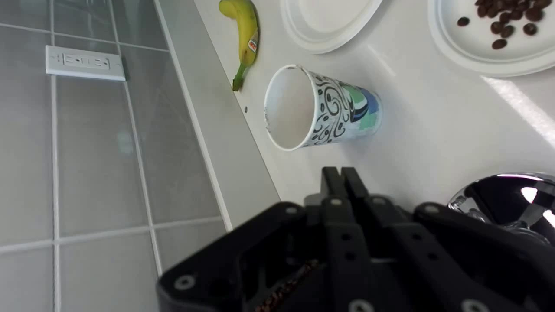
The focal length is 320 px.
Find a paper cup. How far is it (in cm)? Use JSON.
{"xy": [322, 111], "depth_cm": 29.1}
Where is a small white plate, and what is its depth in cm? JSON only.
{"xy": [322, 22], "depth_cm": 43.3}
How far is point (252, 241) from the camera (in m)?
0.102
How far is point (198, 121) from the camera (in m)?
0.551
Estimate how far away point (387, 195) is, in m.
0.358
